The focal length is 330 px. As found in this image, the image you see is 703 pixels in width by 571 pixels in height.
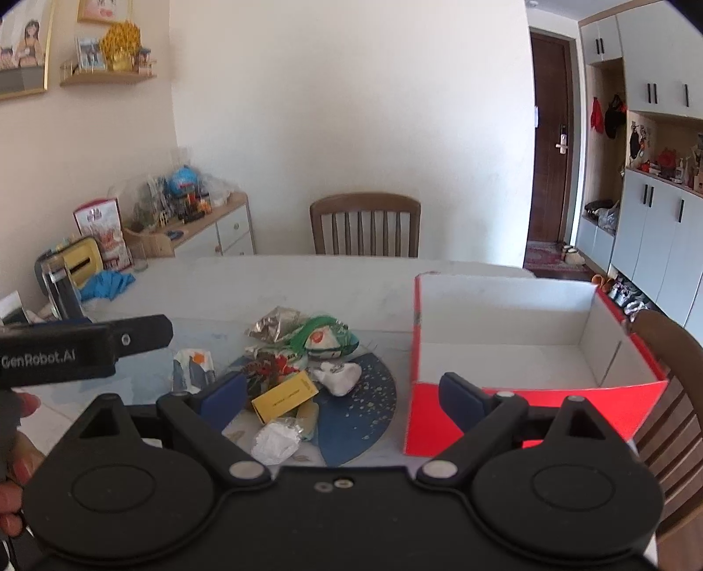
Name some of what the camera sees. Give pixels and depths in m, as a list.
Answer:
- blue cloth [108,283]: 0.687 m
- cluttered sideboard [211,224]: 1.136 m
- yellow box [286,395]: 0.346 m
- dark blue placemat [360,409]: 0.373 m
- green packet [323,336]: 0.439 m
- foil wrapper [275,325]: 0.476 m

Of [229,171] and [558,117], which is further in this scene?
[558,117]

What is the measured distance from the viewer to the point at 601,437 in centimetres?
6.0

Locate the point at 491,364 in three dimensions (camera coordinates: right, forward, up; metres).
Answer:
(0.202, 0.415, -0.089)

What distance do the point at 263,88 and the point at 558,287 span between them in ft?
4.42

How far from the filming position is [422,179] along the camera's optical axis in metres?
1.28

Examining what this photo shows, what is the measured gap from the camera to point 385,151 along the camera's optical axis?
1248mm

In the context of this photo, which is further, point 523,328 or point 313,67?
point 313,67

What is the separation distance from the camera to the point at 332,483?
0.177 feet

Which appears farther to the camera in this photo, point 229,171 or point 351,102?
point 229,171

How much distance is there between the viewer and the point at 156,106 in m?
1.11

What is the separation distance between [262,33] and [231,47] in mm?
155

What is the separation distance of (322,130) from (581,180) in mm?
2518

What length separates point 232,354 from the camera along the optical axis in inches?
18.78

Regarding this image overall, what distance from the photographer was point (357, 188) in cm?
134.4

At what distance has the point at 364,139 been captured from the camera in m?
1.23

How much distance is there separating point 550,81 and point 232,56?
2.71m

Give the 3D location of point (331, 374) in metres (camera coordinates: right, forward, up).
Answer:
(-0.016, 0.395, -0.091)
